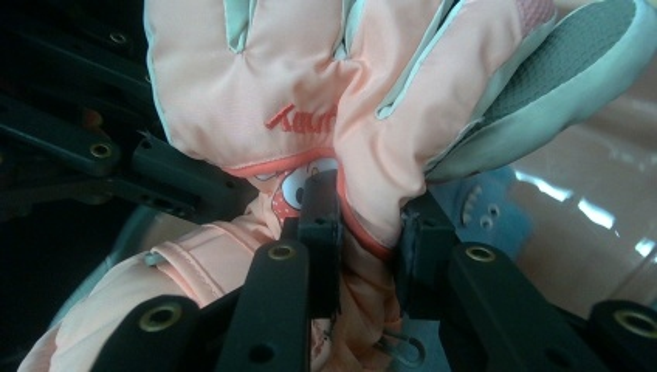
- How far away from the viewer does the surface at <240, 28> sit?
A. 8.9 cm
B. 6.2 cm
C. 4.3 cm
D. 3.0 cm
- A
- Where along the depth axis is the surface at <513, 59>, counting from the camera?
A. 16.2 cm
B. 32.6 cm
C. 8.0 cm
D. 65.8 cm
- C
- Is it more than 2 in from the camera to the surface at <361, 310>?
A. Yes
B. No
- A
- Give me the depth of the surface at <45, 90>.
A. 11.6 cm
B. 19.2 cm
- A
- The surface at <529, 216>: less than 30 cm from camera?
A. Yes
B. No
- A
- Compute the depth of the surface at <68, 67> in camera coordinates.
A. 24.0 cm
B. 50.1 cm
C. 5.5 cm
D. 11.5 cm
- D
